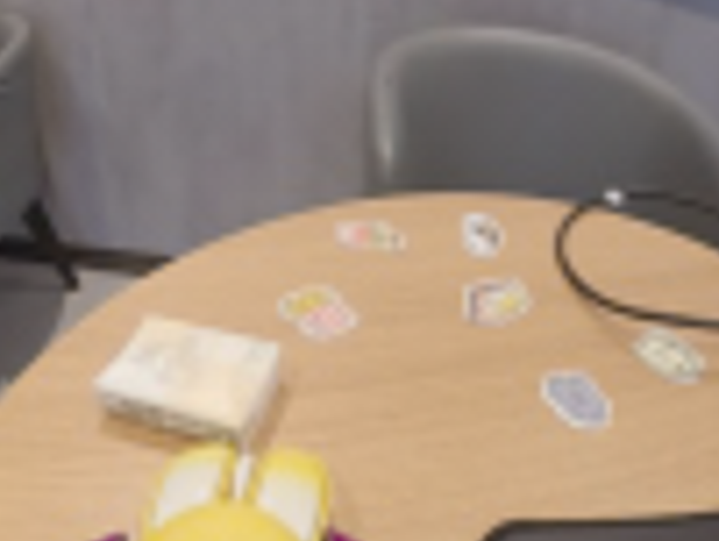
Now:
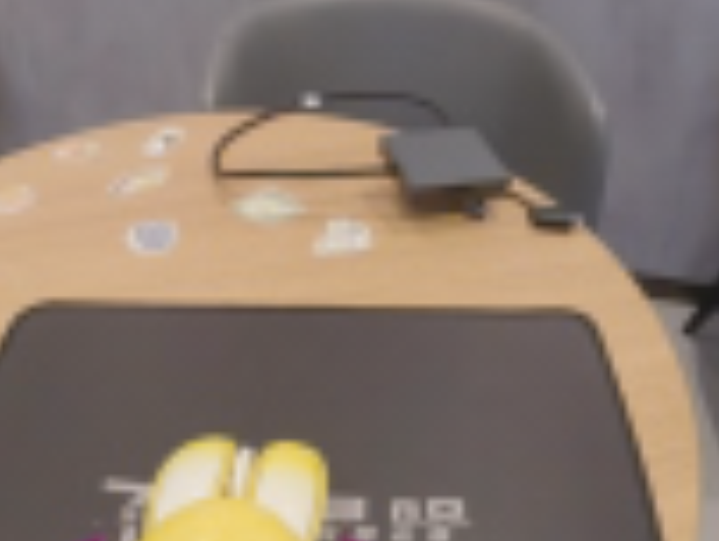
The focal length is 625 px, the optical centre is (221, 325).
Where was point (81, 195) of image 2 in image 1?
[430, 314]
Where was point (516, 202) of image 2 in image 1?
out of view
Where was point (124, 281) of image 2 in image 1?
[587, 476]
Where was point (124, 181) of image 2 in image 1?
[476, 295]
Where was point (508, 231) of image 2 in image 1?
out of view
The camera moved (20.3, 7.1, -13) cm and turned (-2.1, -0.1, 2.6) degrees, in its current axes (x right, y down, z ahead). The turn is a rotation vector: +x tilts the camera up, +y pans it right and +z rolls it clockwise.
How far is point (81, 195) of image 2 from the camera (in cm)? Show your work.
In image 1: (430, 314)
Lens distortion: too large to triangulate
Estimated depth ≈ 42.9 cm
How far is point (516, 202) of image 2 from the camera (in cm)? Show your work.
In image 1: out of view, so can't triangulate
Estimated depth ≈ 37.1 cm
